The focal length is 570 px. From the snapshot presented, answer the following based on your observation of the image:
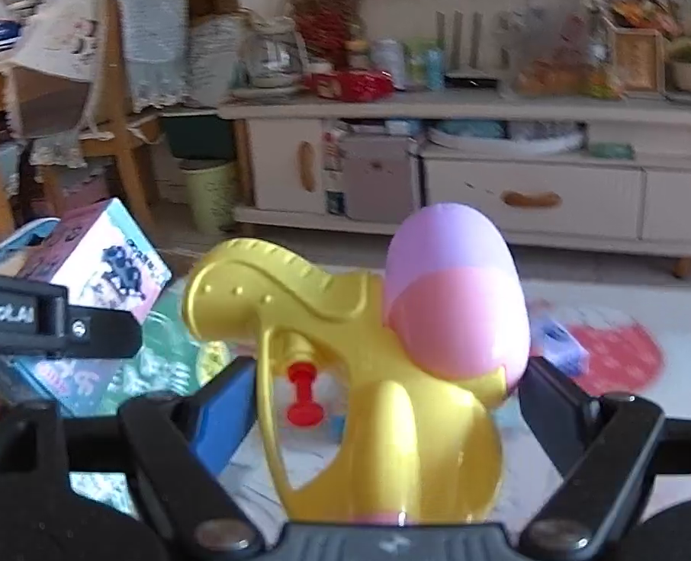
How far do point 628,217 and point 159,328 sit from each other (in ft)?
3.75

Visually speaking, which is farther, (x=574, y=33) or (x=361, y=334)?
(x=574, y=33)

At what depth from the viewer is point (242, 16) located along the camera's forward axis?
5.227ft

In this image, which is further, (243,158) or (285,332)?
(243,158)

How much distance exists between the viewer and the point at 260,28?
4.826 feet

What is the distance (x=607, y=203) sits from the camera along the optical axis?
1173mm

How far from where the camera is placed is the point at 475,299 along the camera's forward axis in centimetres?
11.4

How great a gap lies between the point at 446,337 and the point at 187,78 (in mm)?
1770

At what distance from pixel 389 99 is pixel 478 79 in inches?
10.08

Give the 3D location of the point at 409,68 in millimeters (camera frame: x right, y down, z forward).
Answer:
(160, -550, 1393)

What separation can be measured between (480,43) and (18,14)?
4.638 feet

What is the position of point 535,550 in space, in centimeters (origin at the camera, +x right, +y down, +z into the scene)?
(2.0, 3.0, 5.5)

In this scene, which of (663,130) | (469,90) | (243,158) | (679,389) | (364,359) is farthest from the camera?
(243,158)

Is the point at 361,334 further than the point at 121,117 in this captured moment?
No

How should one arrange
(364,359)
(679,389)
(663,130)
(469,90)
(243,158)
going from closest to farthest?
(364,359), (679,389), (663,130), (469,90), (243,158)

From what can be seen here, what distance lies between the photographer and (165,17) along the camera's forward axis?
1523 millimetres

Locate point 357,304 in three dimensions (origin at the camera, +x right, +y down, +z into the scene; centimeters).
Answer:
(0.3, 0.5, 12.7)

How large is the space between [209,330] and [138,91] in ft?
4.99

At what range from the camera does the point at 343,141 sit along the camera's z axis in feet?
4.41

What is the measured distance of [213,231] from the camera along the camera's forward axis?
1709mm

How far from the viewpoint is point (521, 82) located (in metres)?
1.21

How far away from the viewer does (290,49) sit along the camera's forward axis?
145.7 cm

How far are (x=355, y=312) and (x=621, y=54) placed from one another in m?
1.32
